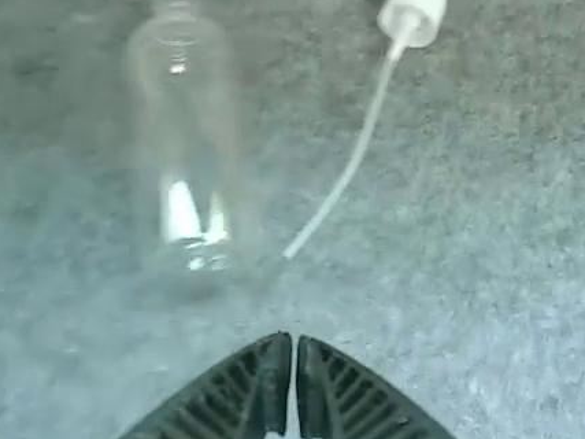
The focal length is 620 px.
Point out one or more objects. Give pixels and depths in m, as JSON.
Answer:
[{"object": "capless bottle", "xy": [187, 152], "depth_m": 0.252}]

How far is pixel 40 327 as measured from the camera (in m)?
0.237

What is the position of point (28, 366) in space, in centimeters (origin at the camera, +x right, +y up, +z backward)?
(-9.6, -5.4, -23.3)

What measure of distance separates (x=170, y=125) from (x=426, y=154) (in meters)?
0.104

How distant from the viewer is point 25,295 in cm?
24.1

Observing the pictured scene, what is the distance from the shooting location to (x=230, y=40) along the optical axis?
265 millimetres

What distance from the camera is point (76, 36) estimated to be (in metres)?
0.272

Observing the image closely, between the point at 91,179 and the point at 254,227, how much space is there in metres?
0.069

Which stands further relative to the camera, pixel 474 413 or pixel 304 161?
pixel 304 161

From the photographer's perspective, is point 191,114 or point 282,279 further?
point 191,114

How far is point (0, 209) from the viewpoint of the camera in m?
0.252

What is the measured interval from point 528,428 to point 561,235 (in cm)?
7.2

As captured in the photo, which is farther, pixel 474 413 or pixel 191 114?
pixel 191 114

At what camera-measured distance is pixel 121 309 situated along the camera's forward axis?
0.236 metres

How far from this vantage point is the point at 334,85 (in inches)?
10.01

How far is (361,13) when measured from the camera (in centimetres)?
26.3

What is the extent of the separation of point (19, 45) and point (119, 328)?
130mm

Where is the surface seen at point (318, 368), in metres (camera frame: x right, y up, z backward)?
(0.005, -0.028, -0.115)
